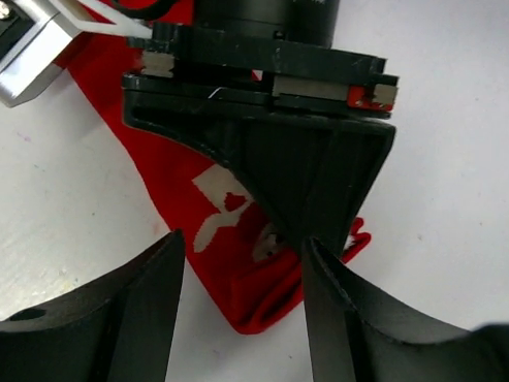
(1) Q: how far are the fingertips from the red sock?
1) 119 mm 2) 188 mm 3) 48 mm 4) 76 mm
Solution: 3) 48 mm
